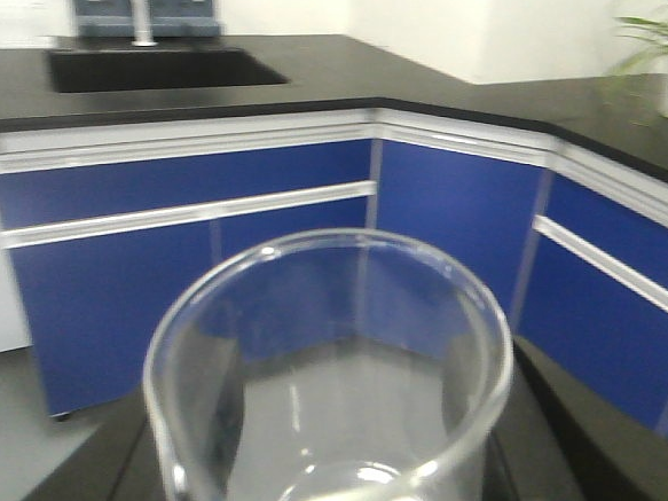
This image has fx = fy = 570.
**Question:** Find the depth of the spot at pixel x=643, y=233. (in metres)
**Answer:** 1.02 meters.

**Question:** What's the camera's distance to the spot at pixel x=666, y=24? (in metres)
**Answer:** 1.19 meters.

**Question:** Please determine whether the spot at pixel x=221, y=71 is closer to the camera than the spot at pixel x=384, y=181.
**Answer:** No.

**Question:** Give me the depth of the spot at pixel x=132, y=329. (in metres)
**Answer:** 1.25 meters.

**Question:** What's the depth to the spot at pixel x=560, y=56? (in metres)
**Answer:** 1.47 meters.

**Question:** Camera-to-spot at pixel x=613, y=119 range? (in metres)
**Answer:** 1.19 meters.

